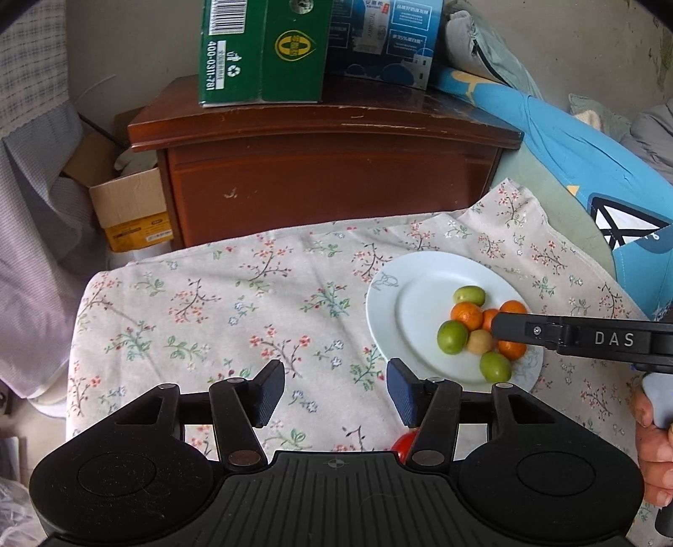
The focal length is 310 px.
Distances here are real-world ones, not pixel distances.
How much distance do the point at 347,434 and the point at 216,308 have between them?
6.85 inches

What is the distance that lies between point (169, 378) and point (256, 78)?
273 millimetres

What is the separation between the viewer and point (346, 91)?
33.7 centimetres

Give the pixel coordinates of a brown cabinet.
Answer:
[328, 177]

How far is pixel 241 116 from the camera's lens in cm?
24.1

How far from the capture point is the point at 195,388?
0.235 m

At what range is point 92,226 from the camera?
0.372m

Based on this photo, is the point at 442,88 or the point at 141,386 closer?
the point at 141,386

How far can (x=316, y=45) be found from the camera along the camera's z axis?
0.215 meters

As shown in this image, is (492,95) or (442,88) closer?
(492,95)

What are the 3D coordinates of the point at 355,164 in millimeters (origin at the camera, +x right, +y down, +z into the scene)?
(20, -143, 337)

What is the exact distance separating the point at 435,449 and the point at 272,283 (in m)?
0.277

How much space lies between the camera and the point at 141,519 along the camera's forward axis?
3.5 centimetres

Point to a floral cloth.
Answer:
[210,303]

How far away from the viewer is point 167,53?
43.5cm

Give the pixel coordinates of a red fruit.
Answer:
(406, 447)

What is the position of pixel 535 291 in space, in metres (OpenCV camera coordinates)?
(0.269, 0.001, 0.368)

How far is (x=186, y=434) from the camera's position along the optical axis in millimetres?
207

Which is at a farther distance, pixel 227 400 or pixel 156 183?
pixel 156 183

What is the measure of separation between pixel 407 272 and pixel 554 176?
0.254 meters
